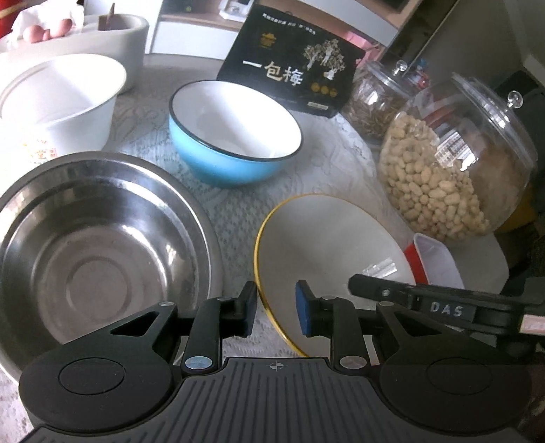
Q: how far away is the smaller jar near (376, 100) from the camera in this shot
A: 17.6 inches.
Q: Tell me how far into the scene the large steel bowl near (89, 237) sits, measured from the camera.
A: 6.8 inches.
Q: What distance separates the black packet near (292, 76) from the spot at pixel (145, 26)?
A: 10.0 inches.
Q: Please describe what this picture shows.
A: A black robotic gripper is positioned at a bowl with a yellowish rim on a grey speckled surface, surrounded by a metal bowl, other bowls, a black packet and clear jars.
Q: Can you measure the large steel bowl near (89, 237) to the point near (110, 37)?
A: 9.4 inches.
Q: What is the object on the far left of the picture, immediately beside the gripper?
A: A large metal bowl.
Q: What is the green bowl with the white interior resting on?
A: The bowl with the white interior is blue rather than green, and it rests on a grey speckled surface.
